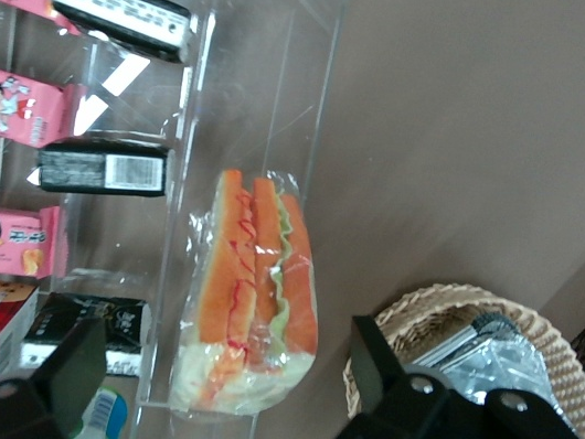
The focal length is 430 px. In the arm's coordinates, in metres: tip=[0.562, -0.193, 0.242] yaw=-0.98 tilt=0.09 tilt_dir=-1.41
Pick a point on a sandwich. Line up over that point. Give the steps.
Sandwich: at (252, 290)
Where the gripper would land: (231, 305)
Gap right in the picture ~ 0.009 m
Gap up in the picture ~ 0.000 m
Picture right, in the arm's axes = (cos(yaw), sin(yaw)) = (cos(-0.98), sin(-0.98)) = (0.557, -0.830)
Picture up, in the arm's axes = (-sin(yaw), cos(yaw)) = (0.830, 0.557)
Move = gap right * picture right + gap up * picture up = 0.009 * (0.557, -0.830) + 0.000 * (0.830, 0.557) = (0.005, -0.007) m
Target = tip + move = (0.562, -0.193) + (0.005, -0.007) = (0.567, -0.200) m
Length of the move = sqrt(0.005**2 + (-0.007)**2) = 0.009 m
Lined up before moving (within 0.02 m)? 0.009 < 0.02, so yes
